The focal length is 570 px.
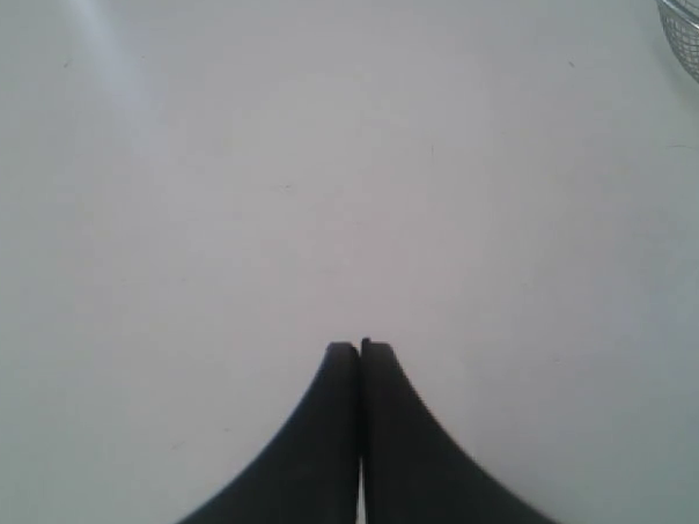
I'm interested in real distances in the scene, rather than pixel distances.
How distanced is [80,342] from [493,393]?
179 mm

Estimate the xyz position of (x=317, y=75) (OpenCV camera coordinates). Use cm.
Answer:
(-2.1, -12.5, 37.8)

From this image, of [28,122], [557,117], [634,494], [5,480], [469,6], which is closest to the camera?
[634,494]

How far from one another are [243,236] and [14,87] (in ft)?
0.803

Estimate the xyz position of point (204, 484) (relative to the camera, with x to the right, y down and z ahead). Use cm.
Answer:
(-5.3, 8.1, 21.4)

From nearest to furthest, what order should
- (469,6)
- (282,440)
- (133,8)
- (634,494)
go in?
1. (282,440)
2. (634,494)
3. (469,6)
4. (133,8)

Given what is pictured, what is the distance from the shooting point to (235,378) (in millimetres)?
239

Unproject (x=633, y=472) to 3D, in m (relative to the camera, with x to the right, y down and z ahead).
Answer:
(0.098, 0.072, 0.202)

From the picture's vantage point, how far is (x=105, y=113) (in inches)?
14.63

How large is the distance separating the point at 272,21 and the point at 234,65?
0.065 meters

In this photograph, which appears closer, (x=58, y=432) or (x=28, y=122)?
(x=58, y=432)

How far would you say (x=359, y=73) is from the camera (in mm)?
376

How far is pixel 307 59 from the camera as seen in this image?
1.289 ft

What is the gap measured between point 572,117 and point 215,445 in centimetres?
25.8

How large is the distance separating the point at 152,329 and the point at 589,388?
0.605ft

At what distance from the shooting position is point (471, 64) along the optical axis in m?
0.372

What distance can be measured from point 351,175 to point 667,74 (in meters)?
0.207

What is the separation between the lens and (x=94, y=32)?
450 millimetres

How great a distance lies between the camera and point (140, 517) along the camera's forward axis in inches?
8.24

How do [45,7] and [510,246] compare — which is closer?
[510,246]

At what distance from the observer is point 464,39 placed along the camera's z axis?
0.392 meters

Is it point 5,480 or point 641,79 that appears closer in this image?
point 5,480

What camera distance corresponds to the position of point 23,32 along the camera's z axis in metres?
0.460
